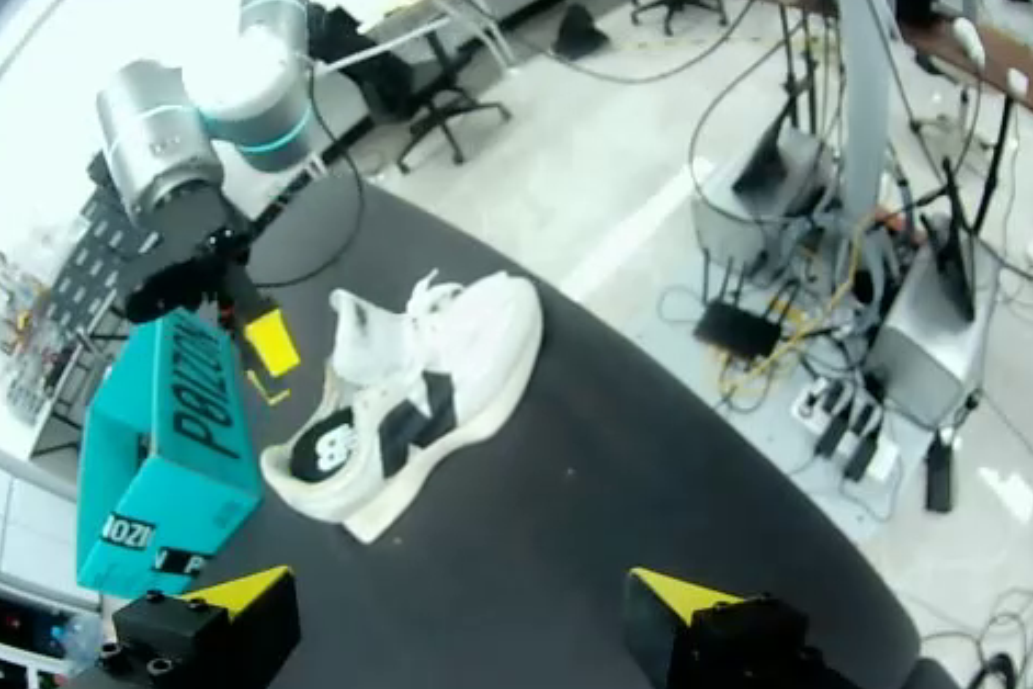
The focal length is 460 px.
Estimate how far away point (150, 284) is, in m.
0.277
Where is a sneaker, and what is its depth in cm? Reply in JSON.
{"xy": [426, 378], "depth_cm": 37.3}
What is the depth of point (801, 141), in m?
0.811
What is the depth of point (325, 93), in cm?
261.2
